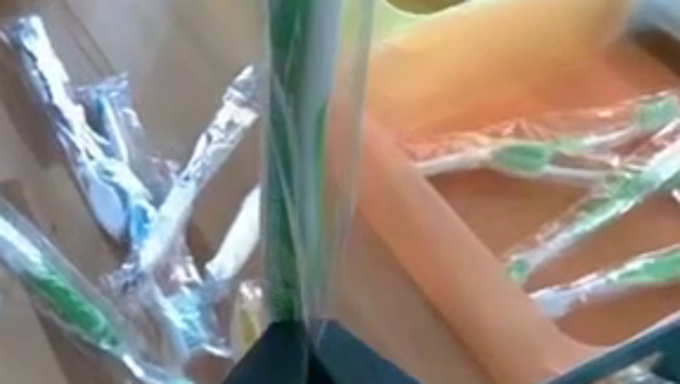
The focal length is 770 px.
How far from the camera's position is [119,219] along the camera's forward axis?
0.358 meters

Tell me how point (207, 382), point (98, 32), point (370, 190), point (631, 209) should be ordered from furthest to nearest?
point (98, 32)
point (631, 209)
point (370, 190)
point (207, 382)

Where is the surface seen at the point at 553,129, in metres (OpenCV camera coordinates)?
(0.115, -0.034, 0.439)

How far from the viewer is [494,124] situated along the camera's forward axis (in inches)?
17.41

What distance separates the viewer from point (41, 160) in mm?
390

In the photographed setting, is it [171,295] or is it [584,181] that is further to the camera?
[584,181]

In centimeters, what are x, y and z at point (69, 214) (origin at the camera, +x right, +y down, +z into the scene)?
(-13.4, 1.1, 36.8)

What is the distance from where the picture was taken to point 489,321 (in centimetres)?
32.1

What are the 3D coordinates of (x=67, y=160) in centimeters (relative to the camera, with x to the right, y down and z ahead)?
(-14.4, -1.7, 39.2)

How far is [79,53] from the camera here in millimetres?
451

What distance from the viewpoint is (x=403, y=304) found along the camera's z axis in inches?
14.15

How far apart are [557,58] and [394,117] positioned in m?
0.121

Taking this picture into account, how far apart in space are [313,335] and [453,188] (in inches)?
12.46

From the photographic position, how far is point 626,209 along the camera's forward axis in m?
0.402

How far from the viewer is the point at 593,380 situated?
0.874ft

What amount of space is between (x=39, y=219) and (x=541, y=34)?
0.294 metres

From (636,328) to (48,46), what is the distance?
34.9 cm

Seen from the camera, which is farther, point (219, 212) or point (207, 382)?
point (219, 212)

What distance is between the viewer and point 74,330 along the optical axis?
32.4cm

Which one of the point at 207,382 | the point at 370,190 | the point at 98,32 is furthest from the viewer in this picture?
the point at 98,32

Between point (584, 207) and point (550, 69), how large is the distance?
11.2 cm

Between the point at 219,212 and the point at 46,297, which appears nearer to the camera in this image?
the point at 46,297

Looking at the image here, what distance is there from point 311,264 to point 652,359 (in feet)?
0.702
